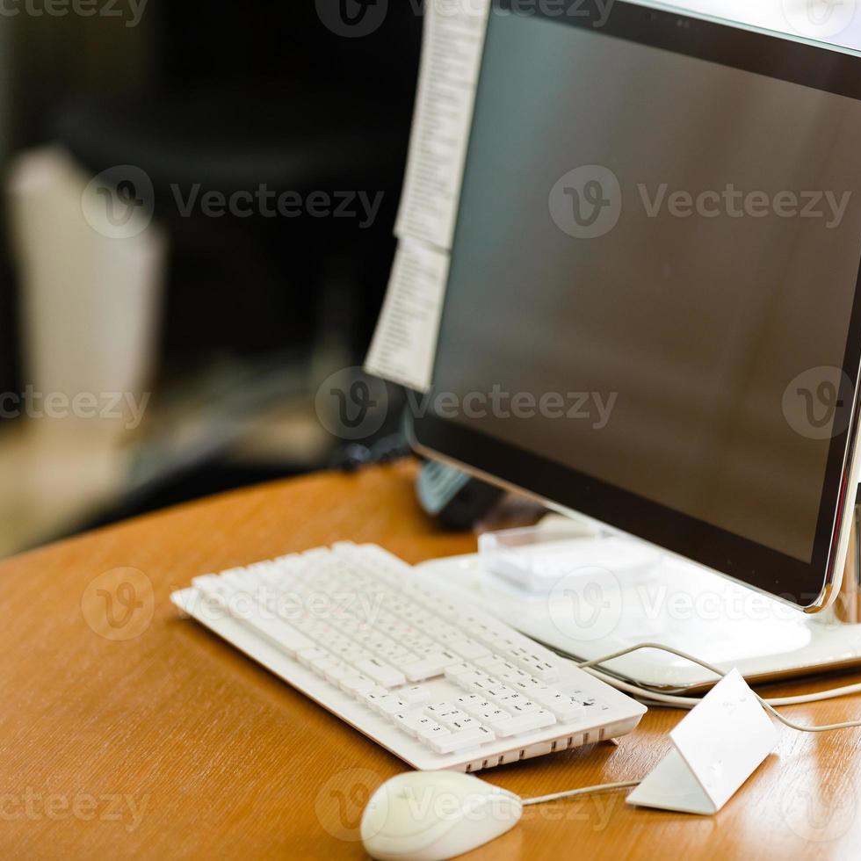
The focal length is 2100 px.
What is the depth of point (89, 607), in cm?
163.6
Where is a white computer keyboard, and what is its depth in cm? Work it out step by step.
Location: (407, 660)
Opposite edges: (194, 582), (624, 734)
Size in the image = √((624 − 194)² + (734 − 582)²) = 456 px
Actual size ≈ 31.8 cm
Depth = focal length × actual size ÷ size in the image = 2100 × 31.8 ÷ 456 = 146.4 cm
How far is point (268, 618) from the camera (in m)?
1.561
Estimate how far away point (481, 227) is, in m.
1.706
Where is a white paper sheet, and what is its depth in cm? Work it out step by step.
Location: (409, 316)
Opposite edges: (397, 382), (423, 242)
Size in the image = √((423 − 397)² + (382 − 242)²) = 142 px
Actual size ≈ 12.0 cm
Depth = focal length × actual size ÷ size in the image = 2100 × 12.0 ÷ 142 = 177.5 cm
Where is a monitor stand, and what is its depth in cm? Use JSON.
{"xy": [659, 605], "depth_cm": 159.5}
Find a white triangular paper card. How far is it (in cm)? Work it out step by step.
Location: (711, 751)
Opposite edges: (660, 808), (757, 698)
Size in the image = √((757 − 660)² + (808 − 698)²) = 147 px
Actual size ≈ 9.4 cm
Depth = focal length × actual size ÷ size in the image = 2100 × 9.4 ÷ 147 = 134.3 cm
